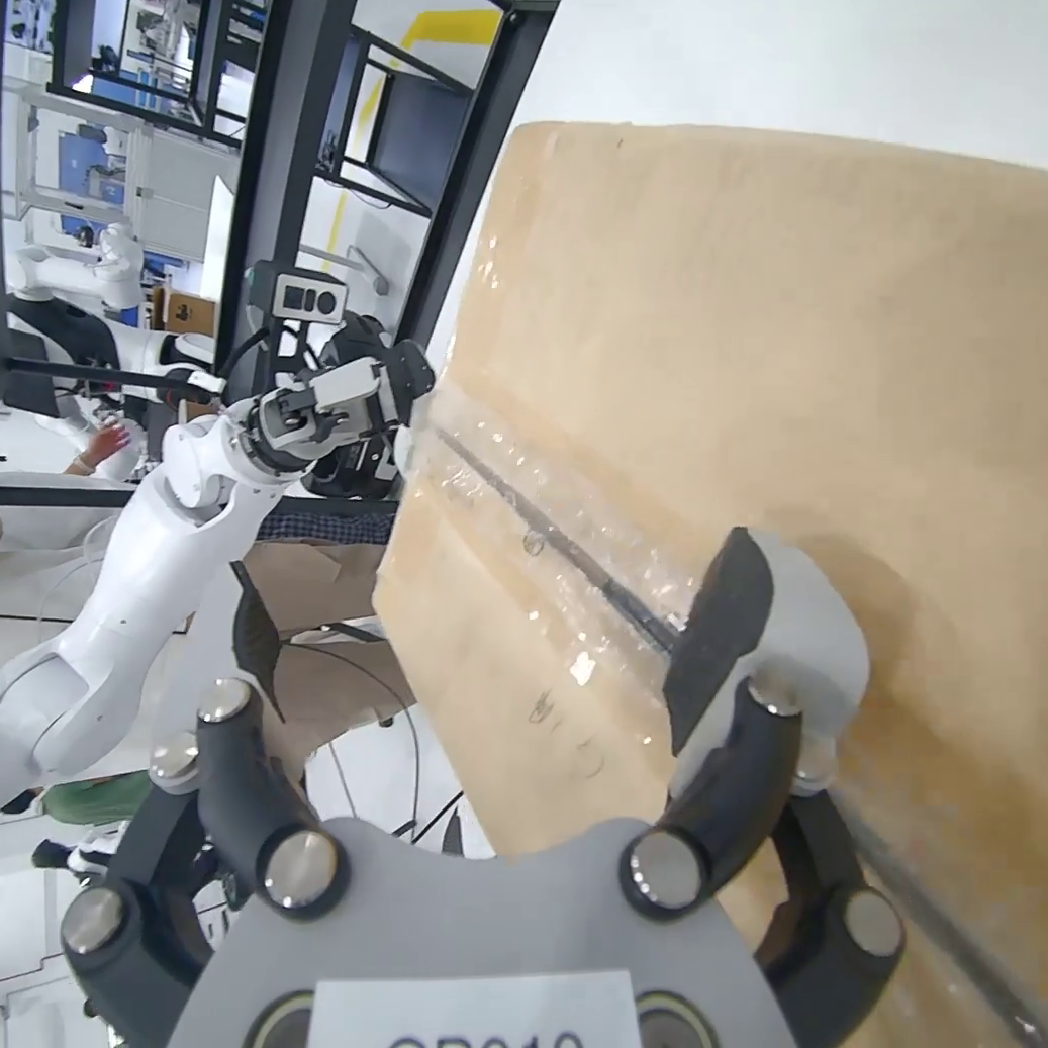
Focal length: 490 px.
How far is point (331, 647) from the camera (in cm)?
83.2
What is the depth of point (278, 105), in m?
0.625
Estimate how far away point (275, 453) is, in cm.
38.6
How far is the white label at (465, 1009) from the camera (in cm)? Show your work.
Physical span ≈ 3.2 cm
Opposite edges: (313, 1009), (635, 1009)
Span in the image = 635 − 313 = 322 px
Depth = focal length × physical span ÷ span in the image = 490 × 3.2 ÷ 322 = 4.9 cm
